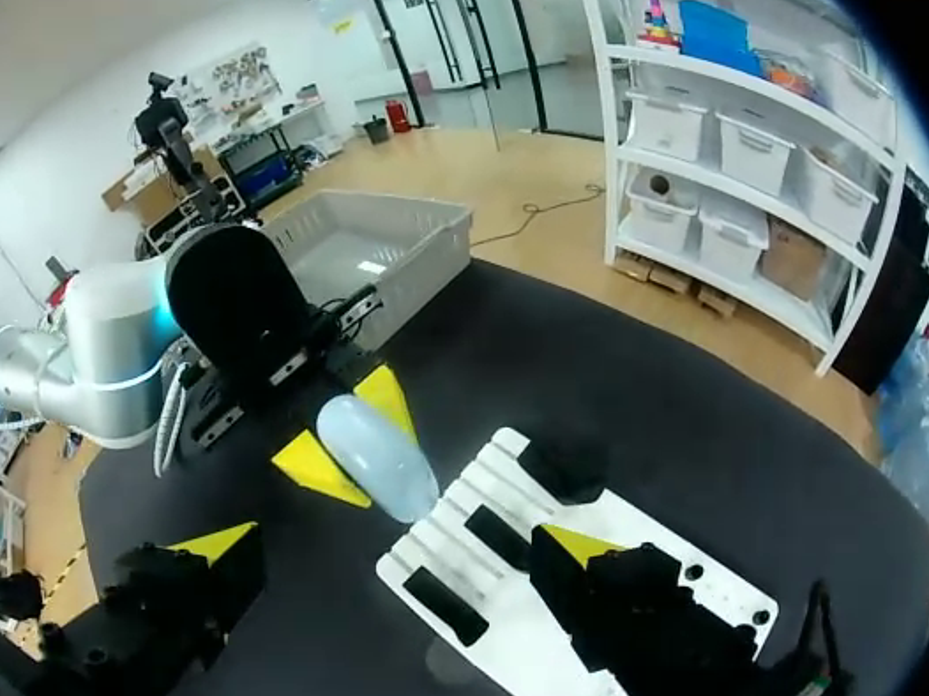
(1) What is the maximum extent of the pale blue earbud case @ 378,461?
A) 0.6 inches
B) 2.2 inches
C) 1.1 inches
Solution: B) 2.2 inches
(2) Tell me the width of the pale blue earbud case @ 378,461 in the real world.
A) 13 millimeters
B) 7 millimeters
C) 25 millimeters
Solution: C) 25 millimeters
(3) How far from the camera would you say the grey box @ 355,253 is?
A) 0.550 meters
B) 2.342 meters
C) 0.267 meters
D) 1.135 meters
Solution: A) 0.550 meters
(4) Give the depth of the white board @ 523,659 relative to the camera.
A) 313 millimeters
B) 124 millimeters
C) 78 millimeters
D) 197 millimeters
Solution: D) 197 millimeters
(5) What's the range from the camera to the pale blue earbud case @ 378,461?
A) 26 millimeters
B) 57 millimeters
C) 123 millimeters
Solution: C) 123 millimeters
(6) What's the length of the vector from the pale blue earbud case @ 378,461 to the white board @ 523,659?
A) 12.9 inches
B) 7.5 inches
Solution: B) 7.5 inches
